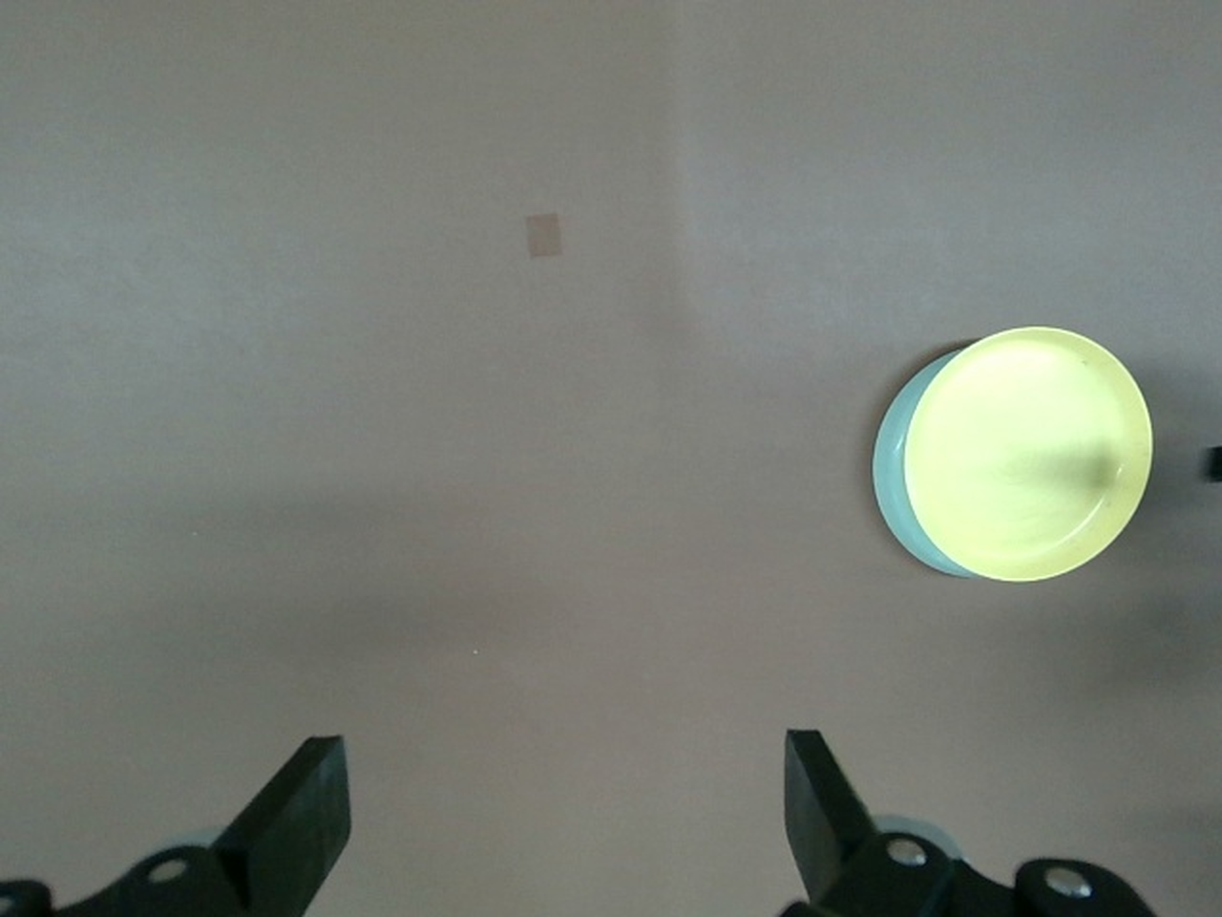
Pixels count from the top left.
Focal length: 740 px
width (the yellow plate at pixel (1028,453)): 18 centimeters.
viewer distance to the yellow plate at pixel (1028,453): 54 centimeters.
